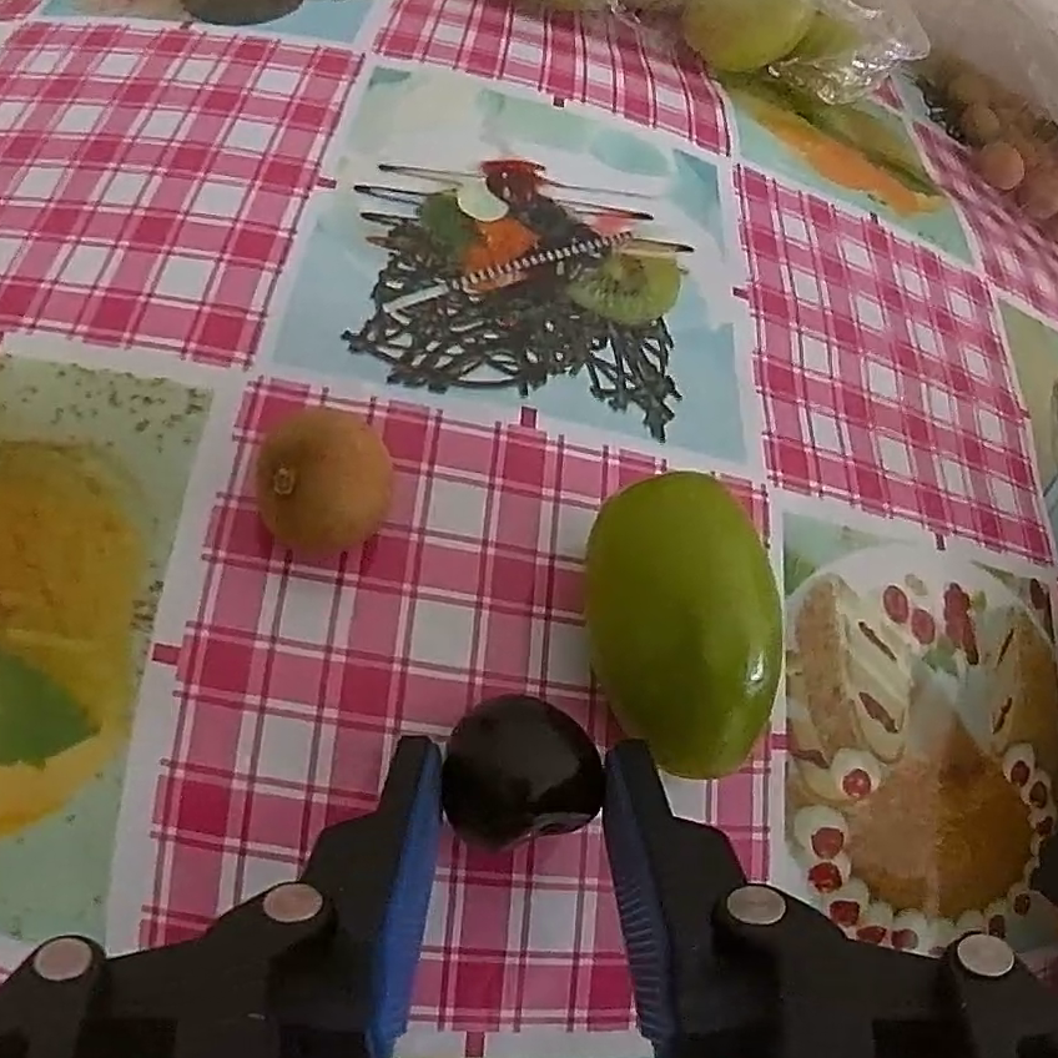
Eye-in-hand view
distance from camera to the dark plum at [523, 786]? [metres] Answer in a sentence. The z-distance from the camera to the dark plum at [523, 786] is 0.116 m.
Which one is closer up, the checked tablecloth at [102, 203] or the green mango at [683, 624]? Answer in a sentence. In this photo, of the checked tablecloth at [102, 203] and the green mango at [683, 624], the one closer to the camera is the green mango.
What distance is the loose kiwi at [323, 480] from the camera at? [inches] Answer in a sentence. The loose kiwi at [323, 480] appears at a camera distance of 4.8 in.
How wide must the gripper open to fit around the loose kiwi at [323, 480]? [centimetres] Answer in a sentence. The loose kiwi at [323, 480] is roughly 2.4 cm across.
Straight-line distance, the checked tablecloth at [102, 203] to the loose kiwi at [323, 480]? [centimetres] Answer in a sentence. Going straight from the checked tablecloth at [102, 203] to the loose kiwi at [323, 480] covers 10.5 cm.
